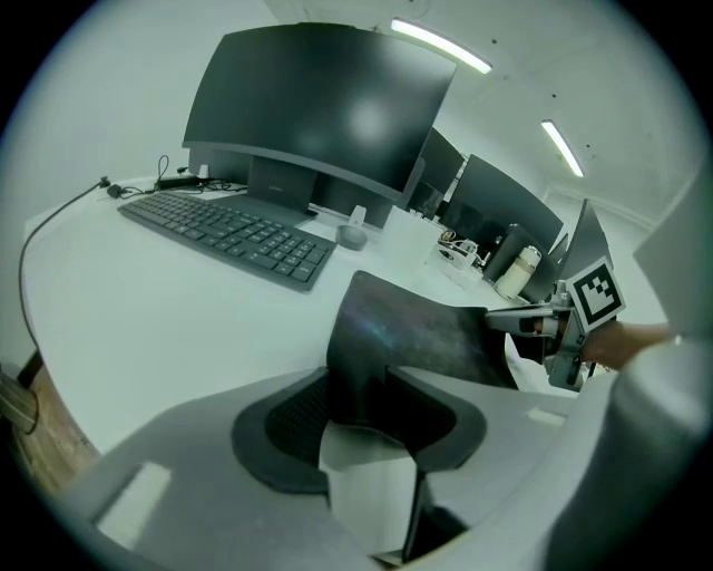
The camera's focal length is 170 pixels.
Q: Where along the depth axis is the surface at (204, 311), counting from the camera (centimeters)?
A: 10.7cm.
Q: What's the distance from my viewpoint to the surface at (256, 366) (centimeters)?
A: The surface at (256, 366) sits about 9.6cm away.
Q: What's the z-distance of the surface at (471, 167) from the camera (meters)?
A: Its depth is about 0.562m.
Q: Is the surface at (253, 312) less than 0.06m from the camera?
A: No.
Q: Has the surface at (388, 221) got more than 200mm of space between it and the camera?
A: Yes.
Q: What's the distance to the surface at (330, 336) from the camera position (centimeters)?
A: Looks like 14.0cm.
